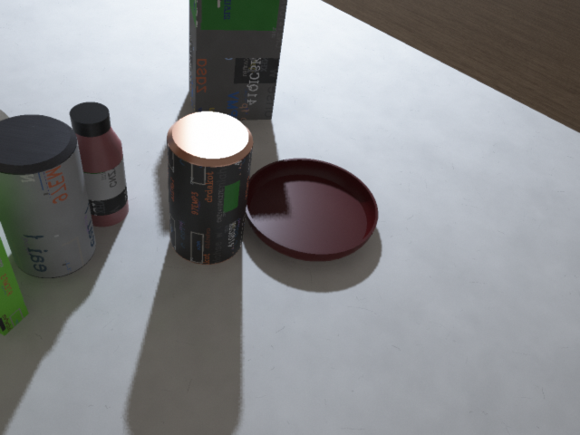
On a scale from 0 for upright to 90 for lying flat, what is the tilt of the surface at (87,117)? About 90°.
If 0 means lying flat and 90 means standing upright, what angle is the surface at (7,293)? About 90°.
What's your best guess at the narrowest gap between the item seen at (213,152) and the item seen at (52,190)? About 0.06 m.
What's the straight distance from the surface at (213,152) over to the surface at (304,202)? About 0.17 m.
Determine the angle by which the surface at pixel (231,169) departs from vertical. About 0°.
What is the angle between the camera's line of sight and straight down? About 45°.
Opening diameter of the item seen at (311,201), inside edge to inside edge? About 0.13 m.
